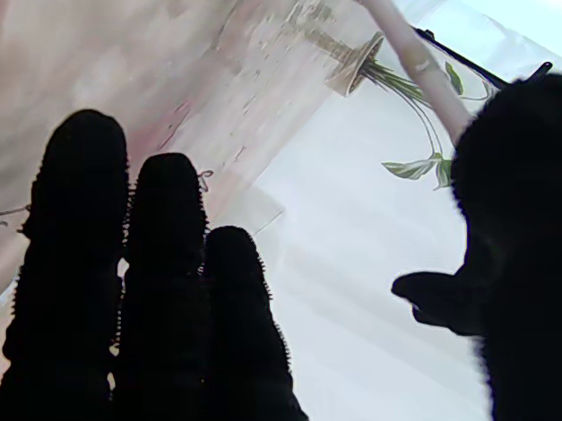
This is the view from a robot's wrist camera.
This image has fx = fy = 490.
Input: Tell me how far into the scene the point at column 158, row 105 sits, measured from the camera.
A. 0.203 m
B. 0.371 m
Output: A
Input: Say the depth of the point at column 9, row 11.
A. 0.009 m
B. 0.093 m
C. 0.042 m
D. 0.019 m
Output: B
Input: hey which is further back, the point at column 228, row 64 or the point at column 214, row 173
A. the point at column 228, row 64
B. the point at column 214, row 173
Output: B
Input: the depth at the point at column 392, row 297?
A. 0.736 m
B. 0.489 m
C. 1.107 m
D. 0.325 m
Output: A
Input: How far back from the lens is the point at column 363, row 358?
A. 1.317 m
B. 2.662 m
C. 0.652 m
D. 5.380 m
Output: C
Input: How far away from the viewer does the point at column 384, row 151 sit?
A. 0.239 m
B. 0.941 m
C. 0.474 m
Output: B
